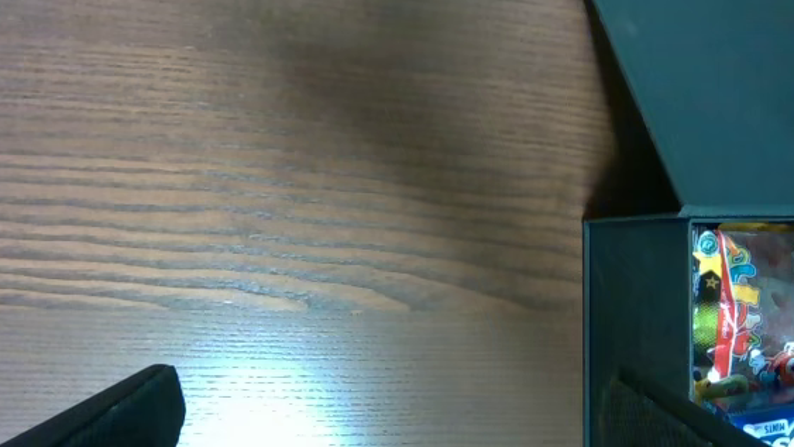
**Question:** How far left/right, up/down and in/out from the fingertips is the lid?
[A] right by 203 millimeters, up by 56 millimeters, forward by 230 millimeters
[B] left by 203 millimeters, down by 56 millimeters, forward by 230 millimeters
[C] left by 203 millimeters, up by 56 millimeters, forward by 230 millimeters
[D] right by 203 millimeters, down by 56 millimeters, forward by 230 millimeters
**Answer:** [A]

